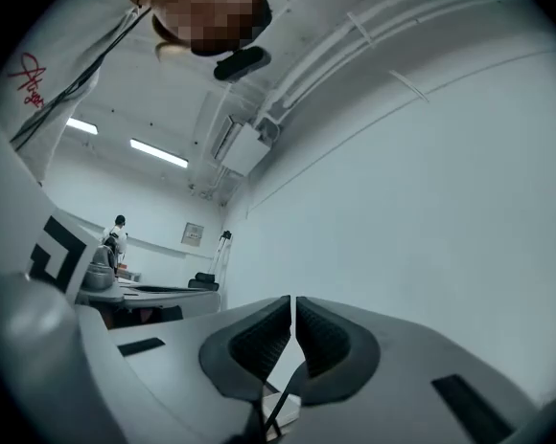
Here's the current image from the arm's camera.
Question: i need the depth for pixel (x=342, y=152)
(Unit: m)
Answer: 1.090 m

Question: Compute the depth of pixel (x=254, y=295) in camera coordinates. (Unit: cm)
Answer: 158.6 cm

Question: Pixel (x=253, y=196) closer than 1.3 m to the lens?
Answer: nope

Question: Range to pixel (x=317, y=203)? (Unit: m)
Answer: 1.176 m

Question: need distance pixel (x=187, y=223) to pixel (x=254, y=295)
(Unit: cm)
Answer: 303.2 cm

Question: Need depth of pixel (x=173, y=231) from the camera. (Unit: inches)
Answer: 131.4 in

